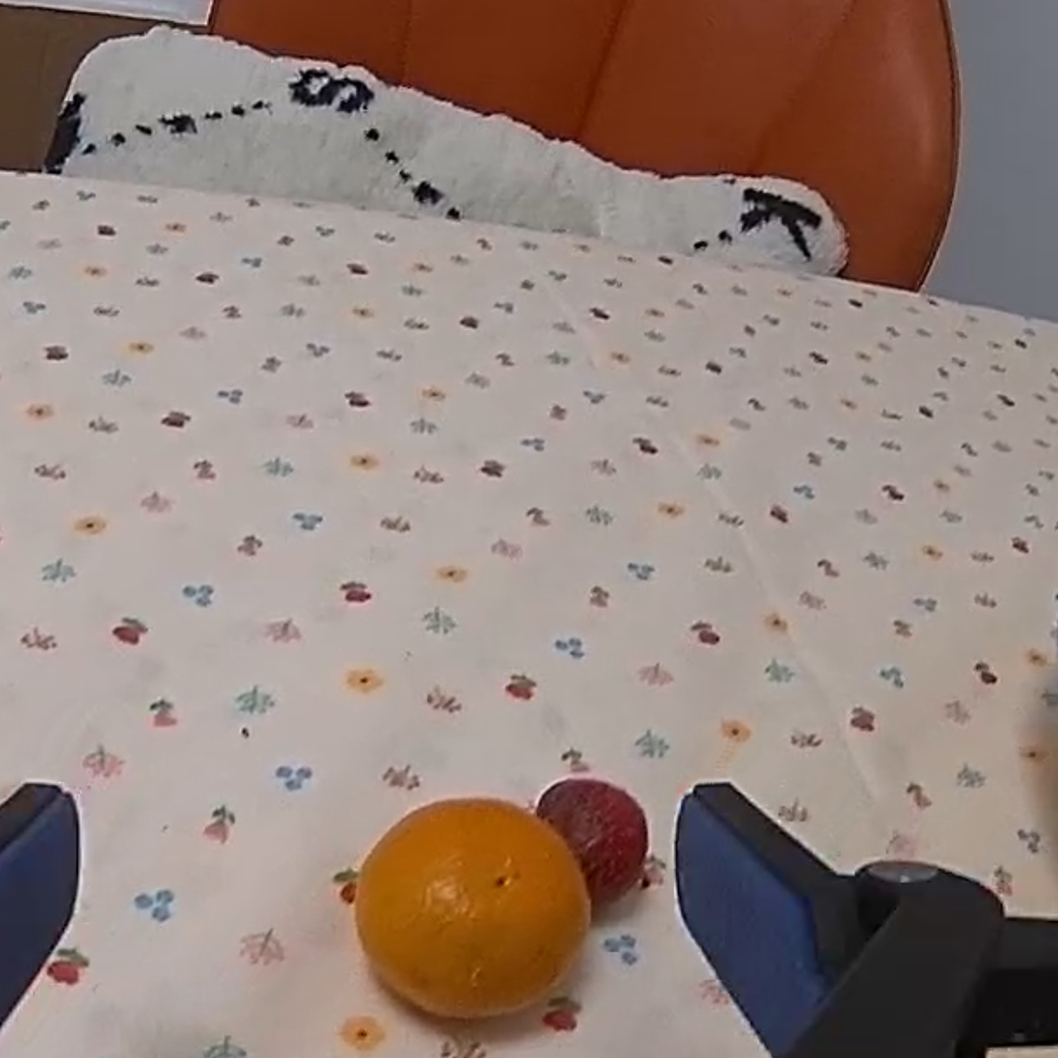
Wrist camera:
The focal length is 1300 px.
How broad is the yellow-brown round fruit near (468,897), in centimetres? Something like 4.0 cm.
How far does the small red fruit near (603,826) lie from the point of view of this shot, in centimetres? Around 23.9 cm.
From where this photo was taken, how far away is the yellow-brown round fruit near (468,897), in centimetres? Roughly 20.6 cm.
